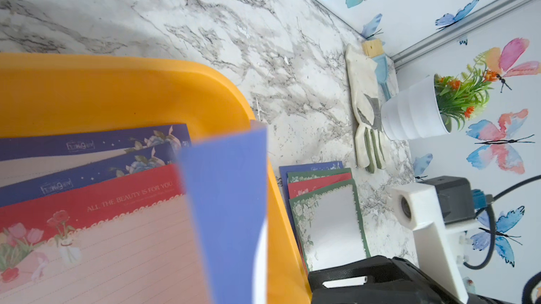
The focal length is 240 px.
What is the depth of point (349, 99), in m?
0.497
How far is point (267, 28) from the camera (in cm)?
35.8
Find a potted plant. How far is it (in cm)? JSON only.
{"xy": [434, 106], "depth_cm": 49.6}
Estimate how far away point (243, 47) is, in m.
0.318
